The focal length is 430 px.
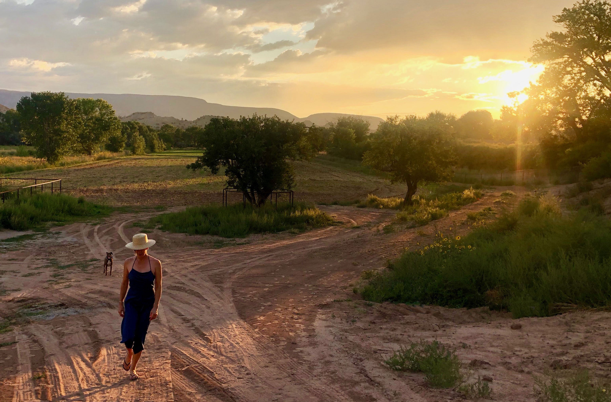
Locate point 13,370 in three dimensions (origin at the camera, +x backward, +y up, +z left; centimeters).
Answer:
(-571, -223, 385)

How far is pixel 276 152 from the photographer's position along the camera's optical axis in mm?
22328

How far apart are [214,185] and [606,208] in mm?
31006

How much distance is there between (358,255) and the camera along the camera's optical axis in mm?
14086

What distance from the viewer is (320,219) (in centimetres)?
2158

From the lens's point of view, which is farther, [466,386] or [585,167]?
[585,167]

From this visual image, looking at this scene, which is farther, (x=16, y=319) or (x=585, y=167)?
(x=585, y=167)

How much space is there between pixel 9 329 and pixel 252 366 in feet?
14.8

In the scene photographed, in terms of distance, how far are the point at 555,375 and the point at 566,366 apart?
425 millimetres

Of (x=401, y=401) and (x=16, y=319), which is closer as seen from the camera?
(x=401, y=401)

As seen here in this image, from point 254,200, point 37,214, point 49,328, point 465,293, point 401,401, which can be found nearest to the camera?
point 401,401

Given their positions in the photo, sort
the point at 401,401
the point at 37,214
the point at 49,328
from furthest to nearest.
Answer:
the point at 37,214
the point at 49,328
the point at 401,401

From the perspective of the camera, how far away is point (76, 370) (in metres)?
5.74

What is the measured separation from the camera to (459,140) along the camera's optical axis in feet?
181

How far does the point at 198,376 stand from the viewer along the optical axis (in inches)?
220

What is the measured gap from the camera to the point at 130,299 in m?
5.46

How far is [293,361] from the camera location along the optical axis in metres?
5.99

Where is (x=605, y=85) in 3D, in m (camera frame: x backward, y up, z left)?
(-21.61, 5.74, -14.96)

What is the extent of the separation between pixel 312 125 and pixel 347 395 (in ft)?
64.8

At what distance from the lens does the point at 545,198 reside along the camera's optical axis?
1689 centimetres

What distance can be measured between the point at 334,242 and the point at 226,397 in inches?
468

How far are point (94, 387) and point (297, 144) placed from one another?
18.5m

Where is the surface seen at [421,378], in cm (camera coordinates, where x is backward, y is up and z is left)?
(-525, -215, -141)
